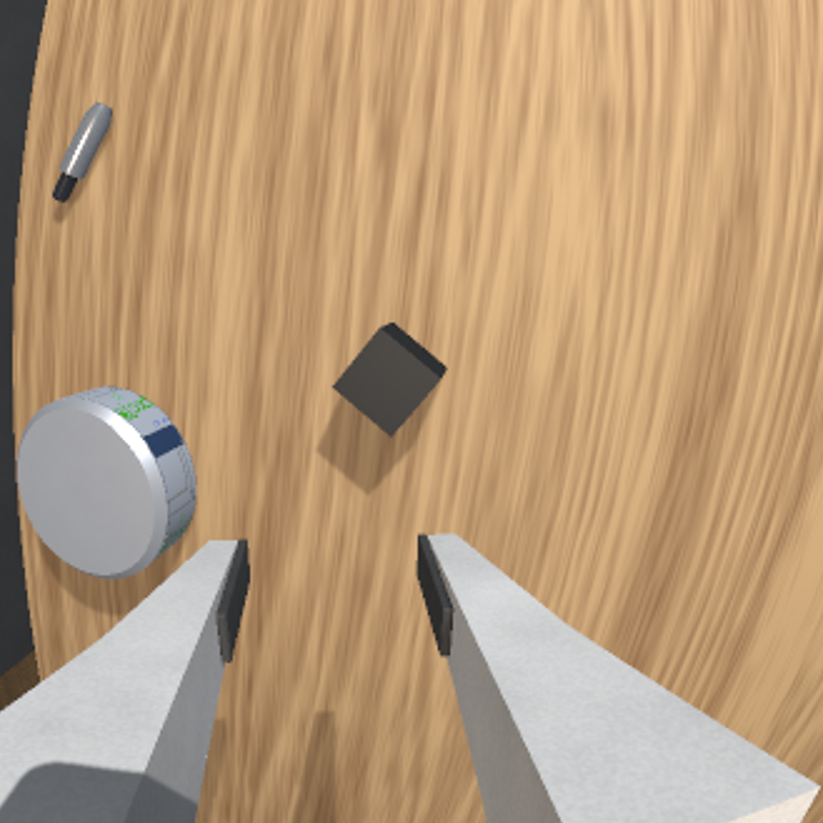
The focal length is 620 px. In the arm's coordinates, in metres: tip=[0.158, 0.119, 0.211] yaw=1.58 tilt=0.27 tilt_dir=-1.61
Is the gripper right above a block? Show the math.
Block: at (391, 378)
Spot straight below the gripper: (408, 432)
Offset right in the picture ~ -0.002 m
Offset up in the picture ~ 0.026 m
Picture right, in the arm's axes = (cos(yaw), sin(yaw)) = (cos(1.58), sin(1.58)) = (-0.009, 1.000)
Picture up, in the arm's axes = (-sin(yaw), cos(yaw)) = (-1.000, -0.009)
Move = offset right * picture right + offset up * picture up = -0.002 * (-0.009, 1.000) + 0.026 * (-1.000, -0.009) = (-0.026, -0.002) m
New position = tip + move = (0.158, 0.119) + (-0.026, -0.002) = (0.132, 0.117) m
Distance to move = sqrt((-0.026)**2 + (-0.002)**2) = 0.026 m
Lined up (within 0.02 m)? 0.026 >= 0.02, so no
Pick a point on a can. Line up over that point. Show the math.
Can: at (106, 481)
Spot straight below the gripper: (408, 432)
Offset right in the picture ~ -0.121 m
Offset up in the picture ~ -0.018 m
Picture right, in the arm's axes = (cos(yaw), sin(yaw)) = (cos(1.58), sin(1.58)) = (-0.009, 1.000)
Picture up, in the arm's axes = (-sin(yaw), cos(yaw)) = (-1.000, -0.009)
Move = offset right * picture right + offset up * picture up = -0.121 * (-0.009, 1.000) + (-0.018) * (-1.000, -0.009) = (0.019, -0.121) m
New position = tip + move = (0.158, 0.119) + (0.019, -0.121) = (0.177, -0.002) m
Distance to move = sqrt(0.019**2 + (-0.121)**2) = 0.122 m
Lined up already (within 0.02 m)? 0.122 >= 0.02, so no
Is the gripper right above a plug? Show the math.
Plug: at (83, 148)
Spot straight below the gripper: (408, 432)
Offset right in the picture ~ -0.140 m
Offset up in the picture ~ 0.127 m
Picture right, in the arm's axes = (cos(yaw), sin(yaw)) = (cos(1.58), sin(1.58)) = (-0.009, 1.000)
Picture up, in the arm's axes = (-sin(yaw), cos(yaw)) = (-1.000, -0.009)
Move = offset right * picture right + offset up * picture up = -0.140 * (-0.009, 1.000) + 0.127 * (-1.000, -0.009) = (-0.126, -0.141) m
New position = tip + move = (0.158, 0.119) + (-0.126, -0.141) = (0.032, -0.022) m
Distance to move = sqrt((-0.126)**2 + (-0.141)**2) = 0.189 m
Lined up (within 0.02 m)? 0.189 >= 0.02, so no
